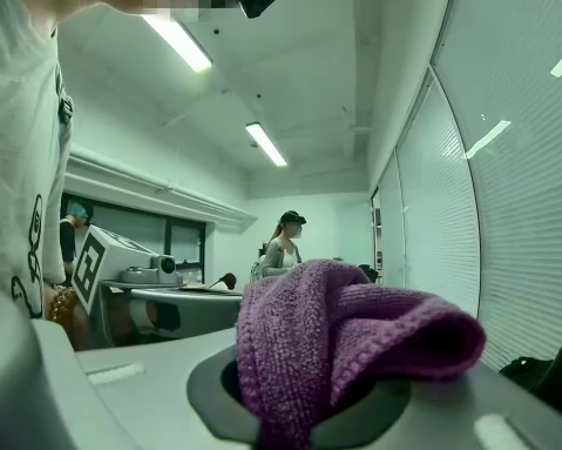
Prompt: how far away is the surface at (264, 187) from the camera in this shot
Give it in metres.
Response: Roughly 4.401 m.

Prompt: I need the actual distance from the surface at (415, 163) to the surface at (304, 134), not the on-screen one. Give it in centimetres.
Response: Roughly 228.3 cm.

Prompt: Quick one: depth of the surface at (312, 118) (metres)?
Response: Roughly 2.693 m.

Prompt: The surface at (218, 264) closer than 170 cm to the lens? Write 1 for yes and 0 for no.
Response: 0

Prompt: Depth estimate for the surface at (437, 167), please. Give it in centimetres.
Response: Roughly 87.6 cm.

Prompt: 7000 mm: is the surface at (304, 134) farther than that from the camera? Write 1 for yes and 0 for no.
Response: 0

